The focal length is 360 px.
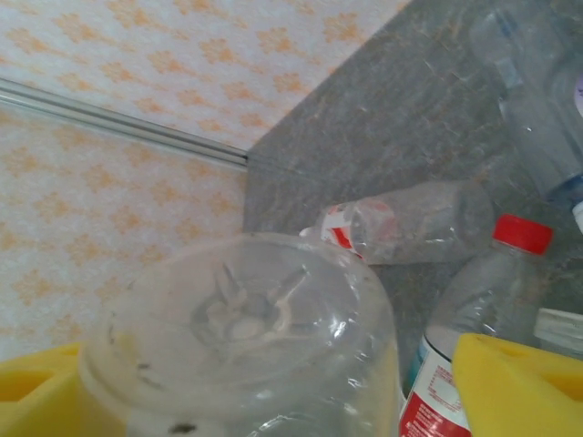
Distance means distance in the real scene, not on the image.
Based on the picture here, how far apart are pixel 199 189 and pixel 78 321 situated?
0.342 metres

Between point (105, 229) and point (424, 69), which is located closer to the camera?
point (424, 69)

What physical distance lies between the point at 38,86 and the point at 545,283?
2.619 feet

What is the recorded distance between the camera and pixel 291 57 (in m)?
0.534

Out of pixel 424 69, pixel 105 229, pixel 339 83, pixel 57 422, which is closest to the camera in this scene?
pixel 57 422

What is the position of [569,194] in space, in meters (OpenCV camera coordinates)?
(0.159, -0.012, 0.204)

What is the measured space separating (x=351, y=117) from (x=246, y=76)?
8.34 inches

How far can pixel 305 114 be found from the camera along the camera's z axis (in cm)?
59.5

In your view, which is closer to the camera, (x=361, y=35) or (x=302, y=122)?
(x=361, y=35)

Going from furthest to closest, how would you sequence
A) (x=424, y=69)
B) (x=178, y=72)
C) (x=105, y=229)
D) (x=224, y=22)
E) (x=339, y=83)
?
(x=105, y=229), (x=178, y=72), (x=339, y=83), (x=224, y=22), (x=424, y=69)

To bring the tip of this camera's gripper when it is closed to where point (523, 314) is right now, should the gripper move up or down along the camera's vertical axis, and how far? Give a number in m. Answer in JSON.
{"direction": "down", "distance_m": 0.029}

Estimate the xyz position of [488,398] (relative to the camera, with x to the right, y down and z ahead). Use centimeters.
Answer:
(4.2, 4.0, 7.7)

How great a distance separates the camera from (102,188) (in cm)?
68.8

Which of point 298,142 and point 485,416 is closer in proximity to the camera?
point 485,416

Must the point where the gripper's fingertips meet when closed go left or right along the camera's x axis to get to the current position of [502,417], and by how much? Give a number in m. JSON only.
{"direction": "right", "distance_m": 0.042}

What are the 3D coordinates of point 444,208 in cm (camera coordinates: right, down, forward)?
(10.8, -0.5, 25.8)

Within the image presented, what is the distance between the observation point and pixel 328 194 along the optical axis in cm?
49.2

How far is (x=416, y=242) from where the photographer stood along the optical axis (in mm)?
284

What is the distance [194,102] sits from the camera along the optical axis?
664 millimetres

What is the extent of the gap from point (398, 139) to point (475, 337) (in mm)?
336

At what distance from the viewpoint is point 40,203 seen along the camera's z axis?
2.066ft

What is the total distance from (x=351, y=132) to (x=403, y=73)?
99 millimetres

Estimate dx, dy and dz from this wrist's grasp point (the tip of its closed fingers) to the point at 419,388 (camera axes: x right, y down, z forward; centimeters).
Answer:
(8.6, 8.5, 15.2)

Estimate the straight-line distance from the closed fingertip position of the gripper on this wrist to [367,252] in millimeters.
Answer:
247

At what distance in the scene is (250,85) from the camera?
1.977 feet

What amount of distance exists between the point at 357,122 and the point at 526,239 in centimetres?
28.7

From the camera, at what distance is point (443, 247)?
0.270m
